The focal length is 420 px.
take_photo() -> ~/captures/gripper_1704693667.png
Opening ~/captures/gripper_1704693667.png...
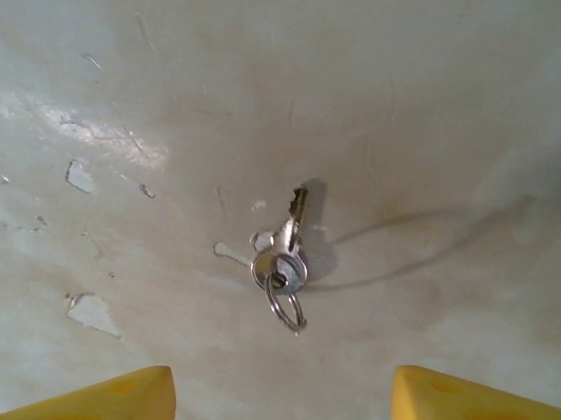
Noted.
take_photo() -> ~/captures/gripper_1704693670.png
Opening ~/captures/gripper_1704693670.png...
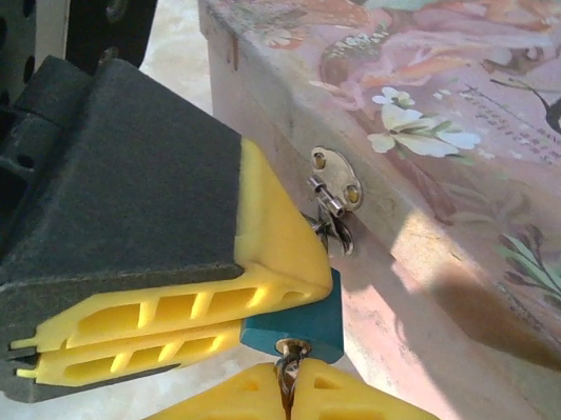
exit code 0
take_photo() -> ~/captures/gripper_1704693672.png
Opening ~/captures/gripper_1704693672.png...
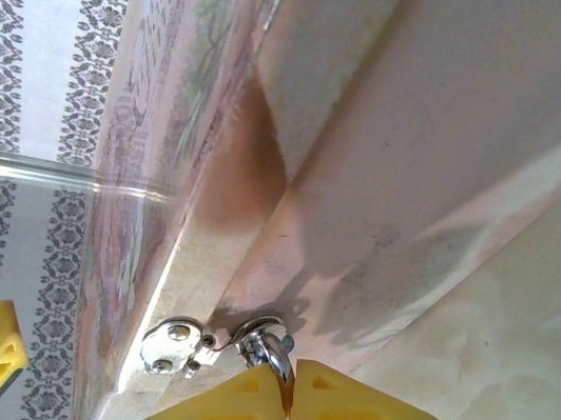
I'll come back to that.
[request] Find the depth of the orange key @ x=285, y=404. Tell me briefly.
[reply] About 7.4 cm.
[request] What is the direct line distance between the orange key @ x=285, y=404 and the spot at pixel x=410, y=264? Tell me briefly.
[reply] Around 4.5 cm, point to point.
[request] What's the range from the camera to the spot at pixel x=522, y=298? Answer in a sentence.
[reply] I'd estimate 10.1 cm.
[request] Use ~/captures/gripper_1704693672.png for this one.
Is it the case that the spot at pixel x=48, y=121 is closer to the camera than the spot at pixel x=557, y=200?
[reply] No.
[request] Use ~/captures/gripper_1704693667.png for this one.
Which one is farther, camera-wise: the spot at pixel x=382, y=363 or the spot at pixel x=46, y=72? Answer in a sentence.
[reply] The farther one is the spot at pixel x=382, y=363.
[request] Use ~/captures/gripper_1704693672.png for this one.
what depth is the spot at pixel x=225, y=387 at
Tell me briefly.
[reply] Depth: 7.7 cm.
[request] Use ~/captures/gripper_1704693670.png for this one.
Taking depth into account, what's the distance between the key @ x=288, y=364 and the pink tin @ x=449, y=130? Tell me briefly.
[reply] About 8.0 cm.
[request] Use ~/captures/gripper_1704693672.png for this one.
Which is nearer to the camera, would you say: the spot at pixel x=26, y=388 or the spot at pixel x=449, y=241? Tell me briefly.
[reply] Going with the spot at pixel x=449, y=241.
